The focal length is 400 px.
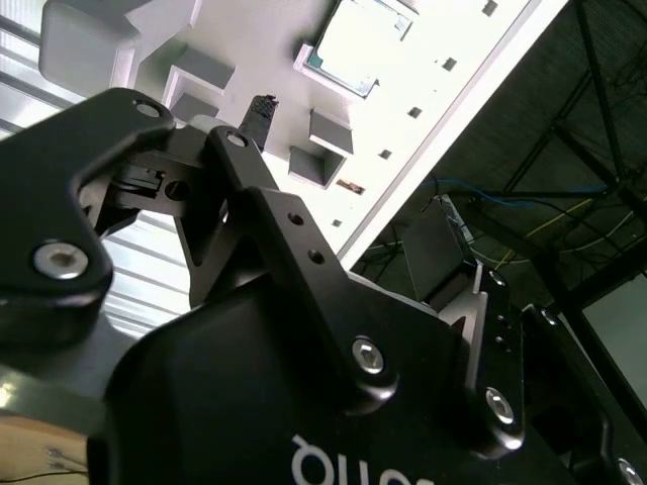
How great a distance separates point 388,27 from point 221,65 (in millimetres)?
113

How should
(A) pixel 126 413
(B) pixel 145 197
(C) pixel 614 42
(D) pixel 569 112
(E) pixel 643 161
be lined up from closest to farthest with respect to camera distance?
(A) pixel 126 413, (B) pixel 145 197, (C) pixel 614 42, (D) pixel 569 112, (E) pixel 643 161

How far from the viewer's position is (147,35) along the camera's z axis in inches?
6.26

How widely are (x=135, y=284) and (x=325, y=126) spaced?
0.273 metres

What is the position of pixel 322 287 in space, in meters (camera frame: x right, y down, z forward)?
(0.000, 0.009, 0.078)

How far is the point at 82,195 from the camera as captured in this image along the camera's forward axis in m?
0.073

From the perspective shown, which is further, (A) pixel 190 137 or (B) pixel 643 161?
(B) pixel 643 161

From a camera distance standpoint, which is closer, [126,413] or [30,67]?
[126,413]

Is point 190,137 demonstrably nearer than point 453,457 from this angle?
No

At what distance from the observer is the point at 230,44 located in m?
0.264

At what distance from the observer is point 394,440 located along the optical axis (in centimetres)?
6.8

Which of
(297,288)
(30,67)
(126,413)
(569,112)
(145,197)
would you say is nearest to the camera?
(126,413)

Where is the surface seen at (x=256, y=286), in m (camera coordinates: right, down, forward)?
(-0.013, 0.009, 0.082)

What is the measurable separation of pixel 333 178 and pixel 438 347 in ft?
0.674

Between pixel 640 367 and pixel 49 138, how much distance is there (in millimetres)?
1380

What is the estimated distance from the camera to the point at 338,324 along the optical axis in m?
0.072

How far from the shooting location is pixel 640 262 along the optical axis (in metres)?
1.058

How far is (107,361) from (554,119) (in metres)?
1.326

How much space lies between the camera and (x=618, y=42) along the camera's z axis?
1.012 meters

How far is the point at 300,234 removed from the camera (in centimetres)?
8.7

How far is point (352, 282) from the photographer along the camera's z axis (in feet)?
0.277

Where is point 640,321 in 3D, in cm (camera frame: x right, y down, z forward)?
(86.8, 22.0, 107.6)

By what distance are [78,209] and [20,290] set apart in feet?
0.062
